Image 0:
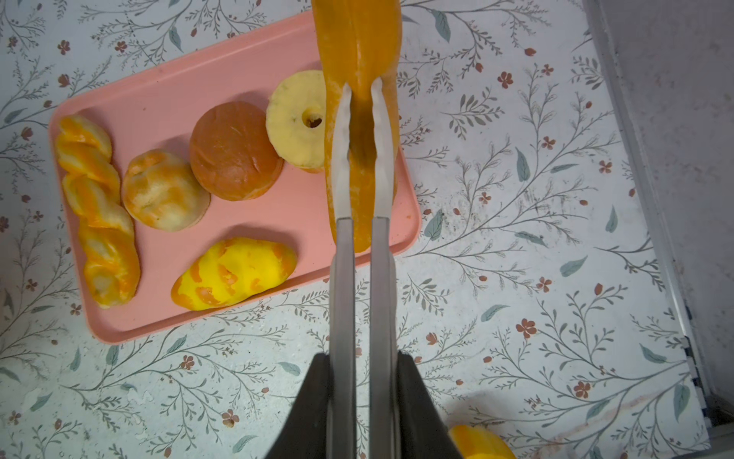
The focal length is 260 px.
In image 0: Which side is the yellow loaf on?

Left

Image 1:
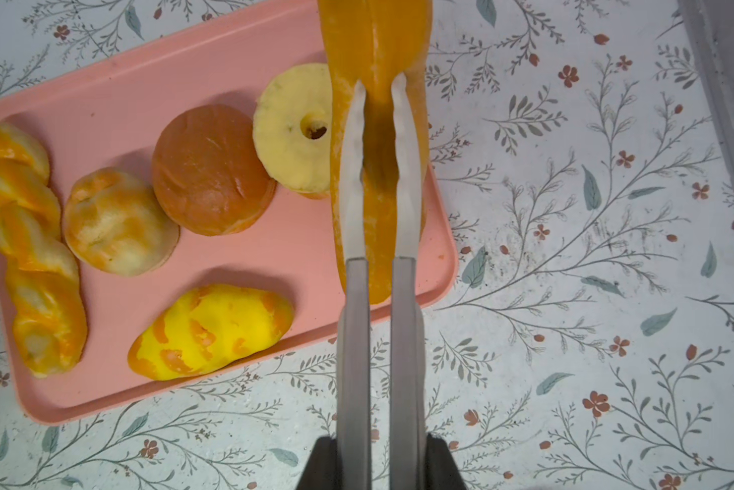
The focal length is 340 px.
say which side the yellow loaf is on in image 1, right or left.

Left

